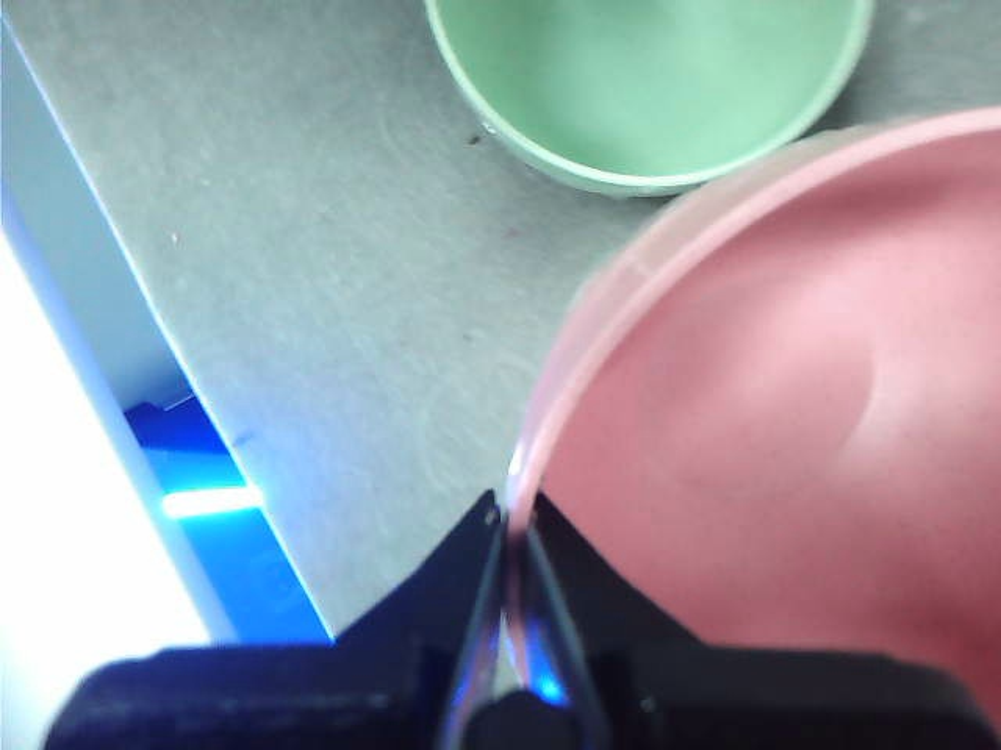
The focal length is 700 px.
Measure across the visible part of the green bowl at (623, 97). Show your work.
Actual size ≈ 12.1 cm
Edges: (466, 97), (834, 97)
Apparent size = 834 - 466 = 368 px
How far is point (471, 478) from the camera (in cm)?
28.8
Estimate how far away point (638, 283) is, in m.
0.103
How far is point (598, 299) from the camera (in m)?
0.118
